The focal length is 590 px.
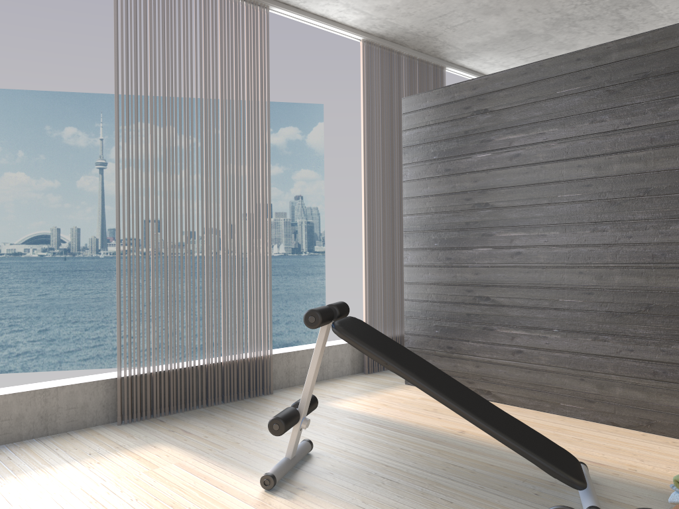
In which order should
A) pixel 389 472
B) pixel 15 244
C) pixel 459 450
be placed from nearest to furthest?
pixel 389 472, pixel 459 450, pixel 15 244

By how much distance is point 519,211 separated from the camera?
3690 millimetres

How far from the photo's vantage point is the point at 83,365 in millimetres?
31135

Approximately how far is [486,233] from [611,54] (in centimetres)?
127

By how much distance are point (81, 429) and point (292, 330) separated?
100.0ft

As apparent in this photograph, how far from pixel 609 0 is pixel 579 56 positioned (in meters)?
1.16

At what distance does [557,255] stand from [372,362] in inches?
75.3

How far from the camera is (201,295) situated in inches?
1280

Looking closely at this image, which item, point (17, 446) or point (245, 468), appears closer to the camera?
point (245, 468)

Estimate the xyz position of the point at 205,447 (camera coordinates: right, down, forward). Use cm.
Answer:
(-68, 98, 298)

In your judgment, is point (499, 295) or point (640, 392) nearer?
point (640, 392)

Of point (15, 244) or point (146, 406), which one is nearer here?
point (146, 406)

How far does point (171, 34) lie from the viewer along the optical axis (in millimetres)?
3637

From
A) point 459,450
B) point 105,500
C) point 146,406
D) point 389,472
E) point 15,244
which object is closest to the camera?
point 105,500

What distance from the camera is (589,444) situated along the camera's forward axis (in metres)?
2.97

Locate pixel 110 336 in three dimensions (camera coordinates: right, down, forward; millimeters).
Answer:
(-12251, 4379, 31446)

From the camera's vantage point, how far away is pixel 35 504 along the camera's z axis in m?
2.31

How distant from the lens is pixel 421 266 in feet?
14.0

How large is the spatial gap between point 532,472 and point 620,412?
0.96 m

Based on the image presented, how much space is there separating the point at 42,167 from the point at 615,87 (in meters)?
32.6

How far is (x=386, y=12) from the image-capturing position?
14.3ft

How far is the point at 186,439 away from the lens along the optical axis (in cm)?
311

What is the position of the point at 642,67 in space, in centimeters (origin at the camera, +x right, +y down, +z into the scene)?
(162, -100, 315)
